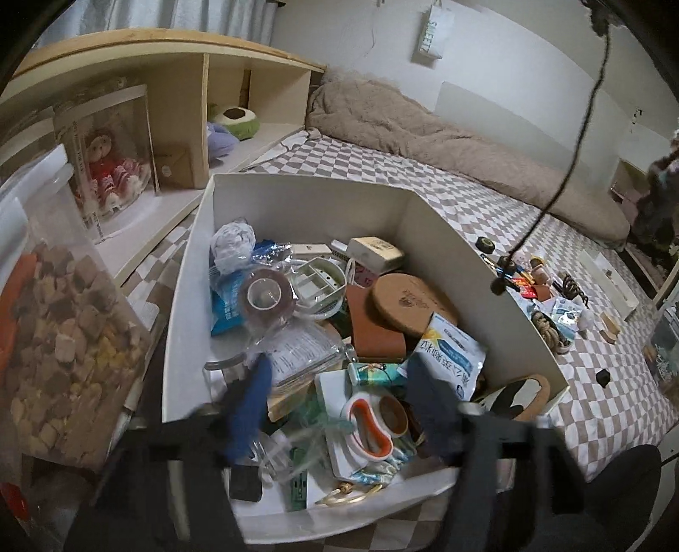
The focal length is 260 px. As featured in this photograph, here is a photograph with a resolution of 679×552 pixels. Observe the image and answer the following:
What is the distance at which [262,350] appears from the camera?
20.0cm

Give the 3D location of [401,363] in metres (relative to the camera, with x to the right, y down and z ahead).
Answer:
(0.055, 0.061, 0.213)

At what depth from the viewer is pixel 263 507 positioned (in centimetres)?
13.7

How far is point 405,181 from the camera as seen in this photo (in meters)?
0.710

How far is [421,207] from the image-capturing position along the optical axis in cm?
31.8

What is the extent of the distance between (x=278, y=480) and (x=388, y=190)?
340 millimetres

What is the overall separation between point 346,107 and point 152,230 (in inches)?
34.39

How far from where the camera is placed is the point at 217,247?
0.780ft

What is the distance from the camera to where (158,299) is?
0.250 meters

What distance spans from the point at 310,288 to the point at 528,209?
44.73 inches

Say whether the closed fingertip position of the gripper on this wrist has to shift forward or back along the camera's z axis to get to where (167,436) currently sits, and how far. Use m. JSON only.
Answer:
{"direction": "back", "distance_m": 0.073}

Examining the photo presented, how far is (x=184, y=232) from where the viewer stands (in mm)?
337

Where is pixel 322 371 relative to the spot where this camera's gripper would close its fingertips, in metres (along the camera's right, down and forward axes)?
(-0.010, 0.024, 0.058)

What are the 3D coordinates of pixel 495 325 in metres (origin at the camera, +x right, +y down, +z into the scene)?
(0.153, 0.032, 0.218)

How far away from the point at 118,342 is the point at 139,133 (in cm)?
36.2

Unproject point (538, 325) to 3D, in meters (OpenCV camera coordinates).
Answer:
(0.333, 0.056, 0.336)

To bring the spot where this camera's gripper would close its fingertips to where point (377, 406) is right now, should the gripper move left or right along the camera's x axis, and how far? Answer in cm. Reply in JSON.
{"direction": "right", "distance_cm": 3.2}

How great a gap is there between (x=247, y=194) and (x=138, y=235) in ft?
0.607

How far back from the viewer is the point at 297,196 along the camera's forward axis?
29.5 cm

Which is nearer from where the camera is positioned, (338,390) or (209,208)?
(338,390)

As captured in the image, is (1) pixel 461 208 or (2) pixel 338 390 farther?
(1) pixel 461 208

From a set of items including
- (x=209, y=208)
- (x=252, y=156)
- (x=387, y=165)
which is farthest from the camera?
(x=387, y=165)

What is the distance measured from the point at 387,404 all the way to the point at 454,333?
3.56 inches

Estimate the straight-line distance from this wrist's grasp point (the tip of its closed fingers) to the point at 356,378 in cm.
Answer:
6.5

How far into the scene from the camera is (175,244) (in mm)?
316

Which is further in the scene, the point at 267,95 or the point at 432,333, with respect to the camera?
the point at 267,95

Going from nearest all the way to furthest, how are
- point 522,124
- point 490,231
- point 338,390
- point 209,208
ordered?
1. point 338,390
2. point 209,208
3. point 490,231
4. point 522,124
